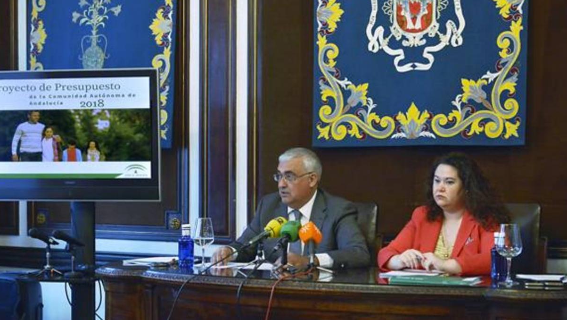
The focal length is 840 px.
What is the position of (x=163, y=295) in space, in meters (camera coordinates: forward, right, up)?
(3.28, -0.47, -0.53)

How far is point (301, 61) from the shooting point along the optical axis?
4587 mm

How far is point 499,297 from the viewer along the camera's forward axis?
2700 millimetres

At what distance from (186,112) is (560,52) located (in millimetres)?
2091

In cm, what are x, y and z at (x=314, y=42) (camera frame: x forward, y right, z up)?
(454, 17, 63)

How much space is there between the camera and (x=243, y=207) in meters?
4.76

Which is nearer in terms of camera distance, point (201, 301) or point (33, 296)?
point (201, 301)

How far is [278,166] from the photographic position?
3988mm

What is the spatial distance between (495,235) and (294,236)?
73 centimetres

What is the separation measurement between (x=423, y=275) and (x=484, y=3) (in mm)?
1732

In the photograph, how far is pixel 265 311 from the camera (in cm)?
302

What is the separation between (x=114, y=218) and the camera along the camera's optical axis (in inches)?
201

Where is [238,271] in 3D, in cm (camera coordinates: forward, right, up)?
(326, -18, -43)

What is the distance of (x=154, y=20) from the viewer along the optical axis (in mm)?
4941

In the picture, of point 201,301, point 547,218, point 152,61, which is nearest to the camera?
point 201,301

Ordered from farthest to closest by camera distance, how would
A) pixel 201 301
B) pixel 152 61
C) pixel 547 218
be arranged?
pixel 152 61, pixel 547 218, pixel 201 301

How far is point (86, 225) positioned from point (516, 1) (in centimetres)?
253

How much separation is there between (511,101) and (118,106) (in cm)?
203

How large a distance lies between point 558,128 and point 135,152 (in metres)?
2.17

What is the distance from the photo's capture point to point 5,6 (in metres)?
5.35

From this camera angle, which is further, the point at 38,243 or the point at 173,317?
the point at 38,243

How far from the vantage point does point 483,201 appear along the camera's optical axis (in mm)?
3632

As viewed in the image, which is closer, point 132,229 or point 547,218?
point 547,218
